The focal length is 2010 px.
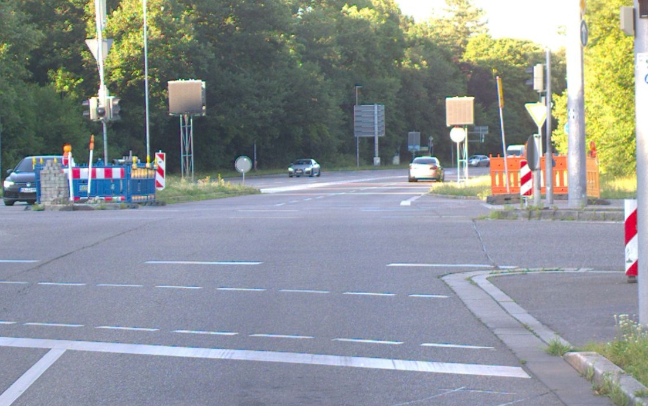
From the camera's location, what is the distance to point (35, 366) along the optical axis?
13560 mm

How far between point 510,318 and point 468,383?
435 cm

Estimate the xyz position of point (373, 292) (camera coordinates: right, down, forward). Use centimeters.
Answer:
(48, 84, 1912)

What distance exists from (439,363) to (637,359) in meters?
1.47

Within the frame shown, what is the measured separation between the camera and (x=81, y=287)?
2013cm

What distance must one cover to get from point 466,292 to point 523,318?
6.92ft

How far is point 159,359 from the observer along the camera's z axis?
13862 mm

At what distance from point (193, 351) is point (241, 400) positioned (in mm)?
2618

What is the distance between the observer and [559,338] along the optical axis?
15.3 metres

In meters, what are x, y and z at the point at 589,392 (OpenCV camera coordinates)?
(1.60, 1.14, 12.21)

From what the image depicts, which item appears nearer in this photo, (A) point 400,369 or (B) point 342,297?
(A) point 400,369

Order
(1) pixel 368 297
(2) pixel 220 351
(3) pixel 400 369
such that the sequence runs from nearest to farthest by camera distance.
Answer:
(3) pixel 400 369 → (2) pixel 220 351 → (1) pixel 368 297

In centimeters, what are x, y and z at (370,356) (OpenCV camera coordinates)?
(33, 106, 1400)

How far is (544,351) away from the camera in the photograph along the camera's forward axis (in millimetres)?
14437

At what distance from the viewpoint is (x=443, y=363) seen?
45.0 feet

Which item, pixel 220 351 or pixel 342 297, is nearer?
pixel 220 351

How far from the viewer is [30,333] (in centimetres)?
1565

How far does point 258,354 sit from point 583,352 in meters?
2.27

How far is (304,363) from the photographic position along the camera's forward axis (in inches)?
536

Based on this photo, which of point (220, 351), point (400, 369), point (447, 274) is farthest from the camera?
point (447, 274)

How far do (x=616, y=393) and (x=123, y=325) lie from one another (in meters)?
5.49

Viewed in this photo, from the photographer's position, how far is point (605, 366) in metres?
12.8
